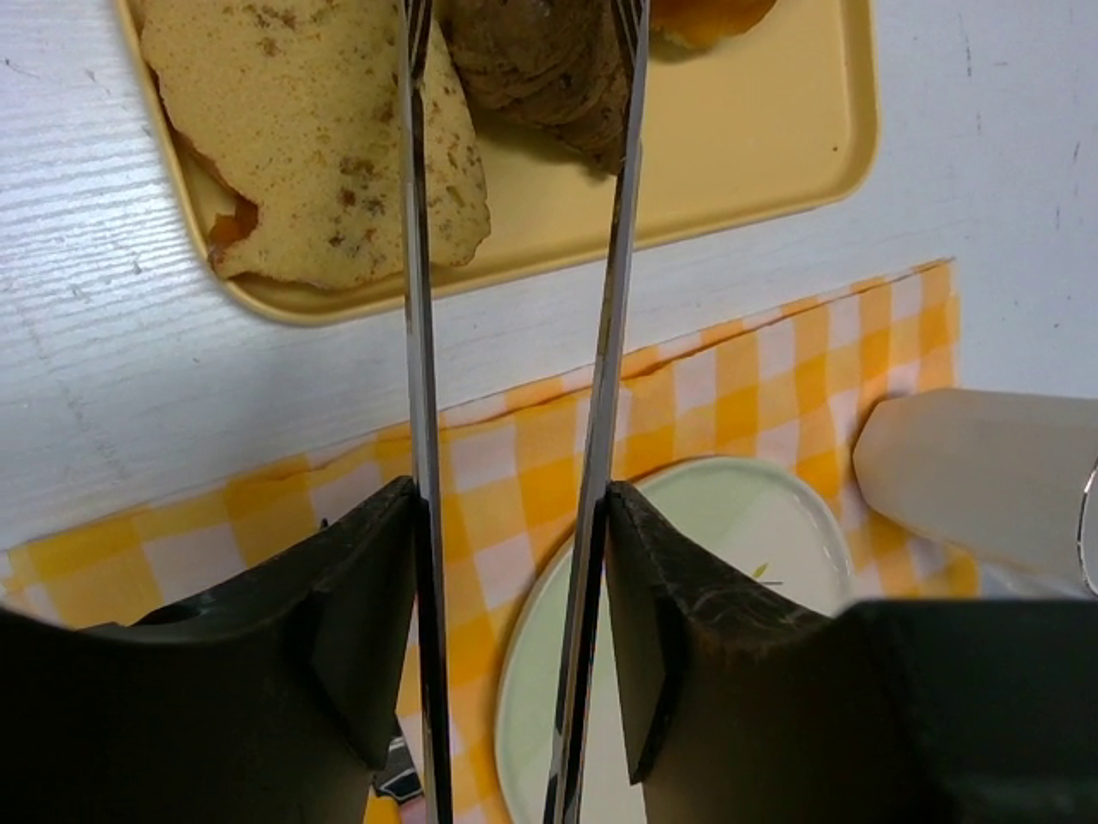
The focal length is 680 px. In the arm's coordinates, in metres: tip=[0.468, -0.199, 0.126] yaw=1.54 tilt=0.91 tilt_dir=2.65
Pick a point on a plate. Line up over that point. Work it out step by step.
Plate: pixel (742, 507)
Where the gripper would land: (386, 442)
Gap right in the image ≈ 0.169 m
Gap up in the image ≈ -0.043 m
Image right, in the arm's axes = (cos(yaw), sin(yaw)) = (cos(1.54), sin(1.54)) = (0.031, 1.000)
Image up, in the arm's axes = (-sin(yaw), cos(yaw)) = (-1.000, 0.031)
Move = gap right × image right + gap up × image up = 0.169 × (0.031, 1.000) + (-0.043) × (-1.000, 0.031) = (0.048, 0.168) m
Target = tip + move = (0.468, -0.199) + (0.048, 0.168) = (0.516, -0.031) m
Distance to move = √(0.048² + 0.168²) = 0.175 m
Lined up to begin with (within 0.02 m)? 0.175 ≥ 0.02, so no
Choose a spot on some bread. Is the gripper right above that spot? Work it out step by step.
Bread: pixel (280, 86)
Where the gripper would land: (386, 442)
Gap right in the image ≈ -0.034 m
Gap up in the image ≈ 0.106 m
Image right, in the arm's axes = (cos(yaw), sin(yaw)) = (cos(1.54), sin(1.54)) = (0.031, 1.000)
Image up, in the arm's axes = (-sin(yaw), cos(yaw)) = (-1.000, 0.031)
Move = gap right × image right + gap up × image up = -0.034 × (0.031, 1.000) + 0.106 × (-1.000, 0.031) = (-0.107, -0.031) m
Target = tip + move = (0.468, -0.199) + (-0.107, -0.031) = (0.361, -0.230) m
Distance to move = √((-0.107)² + (-0.031)²) = 0.111 m
Lined up (within 0.02 m)? 0.111 ≥ 0.02, so no
